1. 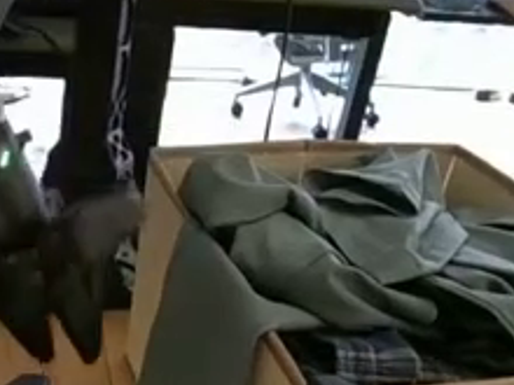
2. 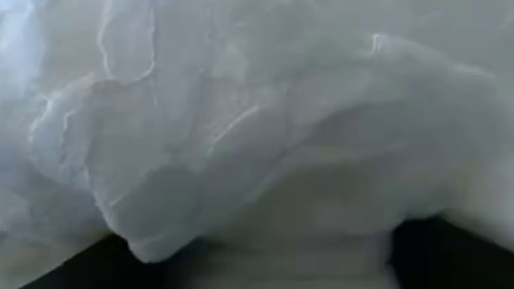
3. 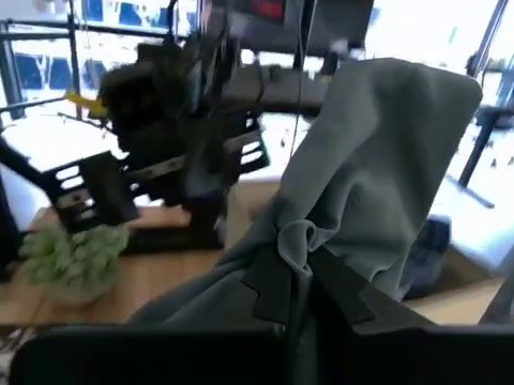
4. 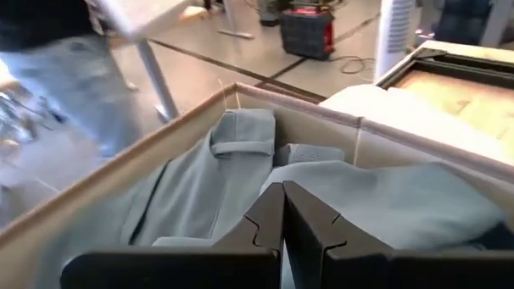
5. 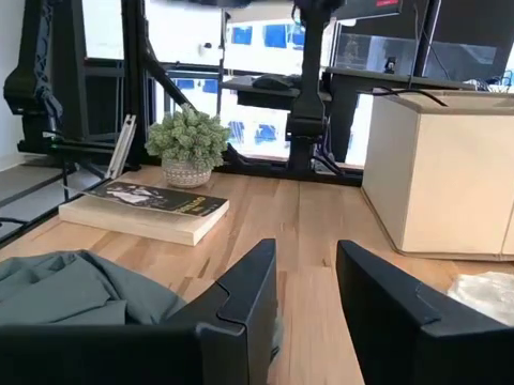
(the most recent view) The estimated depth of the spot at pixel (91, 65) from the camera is 290 centimeters.
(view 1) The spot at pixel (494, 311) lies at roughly 45 centimeters from the camera.
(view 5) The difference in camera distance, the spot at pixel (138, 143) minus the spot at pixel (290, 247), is 30 centimeters.
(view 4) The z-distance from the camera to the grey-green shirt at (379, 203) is 18 centimeters.
